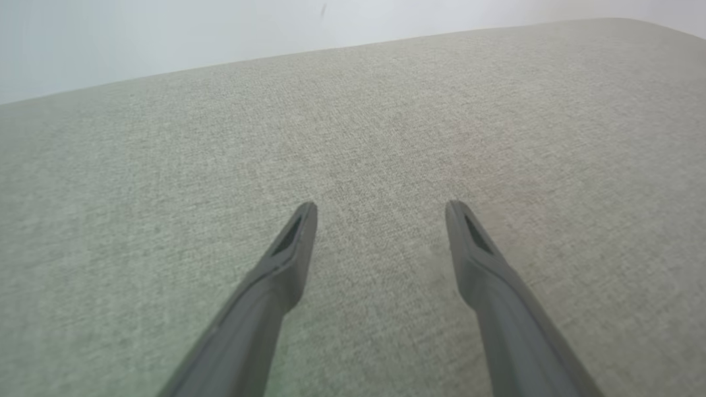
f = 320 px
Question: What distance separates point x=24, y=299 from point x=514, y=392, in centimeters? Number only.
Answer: 14.9

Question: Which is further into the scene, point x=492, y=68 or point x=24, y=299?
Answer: point x=492, y=68

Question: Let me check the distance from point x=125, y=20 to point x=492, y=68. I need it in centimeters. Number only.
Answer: 42.9

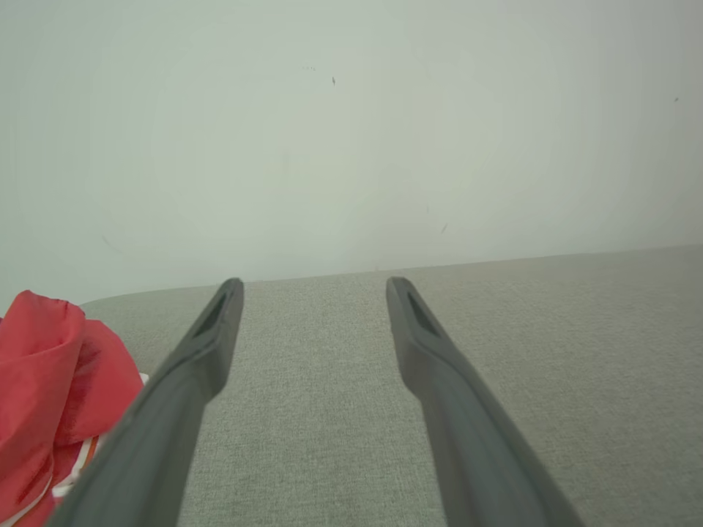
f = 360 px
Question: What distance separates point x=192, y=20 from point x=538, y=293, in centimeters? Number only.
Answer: 59.6

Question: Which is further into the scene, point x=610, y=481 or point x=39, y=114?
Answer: point x=39, y=114

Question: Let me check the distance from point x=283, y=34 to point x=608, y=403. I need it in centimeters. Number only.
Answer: 59.1

